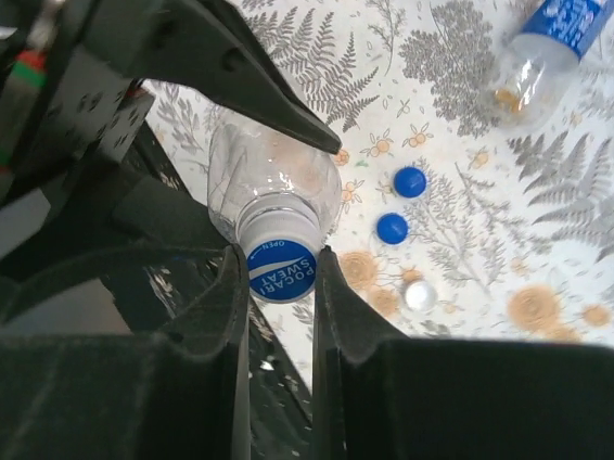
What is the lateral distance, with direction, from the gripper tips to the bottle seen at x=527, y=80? 212 millimeters right
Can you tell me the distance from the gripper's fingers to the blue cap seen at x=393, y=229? 283 millimeters
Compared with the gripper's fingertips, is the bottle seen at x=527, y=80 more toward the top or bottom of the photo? top
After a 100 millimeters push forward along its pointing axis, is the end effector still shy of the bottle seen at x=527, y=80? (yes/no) yes
